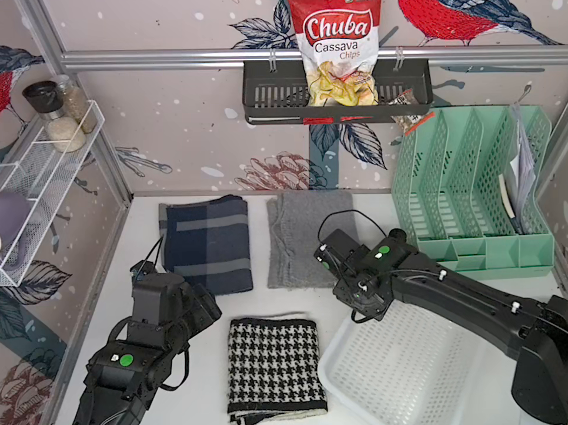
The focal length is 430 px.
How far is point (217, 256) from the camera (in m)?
1.075
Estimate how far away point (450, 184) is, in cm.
121.0
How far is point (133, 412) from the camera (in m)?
0.492
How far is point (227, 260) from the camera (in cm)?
106.1
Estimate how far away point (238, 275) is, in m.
1.040
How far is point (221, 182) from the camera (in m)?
1.256
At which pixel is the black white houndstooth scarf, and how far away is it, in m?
(274, 358), 0.873 m
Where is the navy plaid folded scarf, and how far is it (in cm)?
(207, 242), 109.8 cm
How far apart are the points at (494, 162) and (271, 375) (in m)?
0.771
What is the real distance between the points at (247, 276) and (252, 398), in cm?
30.9
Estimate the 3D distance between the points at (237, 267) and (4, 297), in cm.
47.5
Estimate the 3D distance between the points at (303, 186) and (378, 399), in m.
0.652
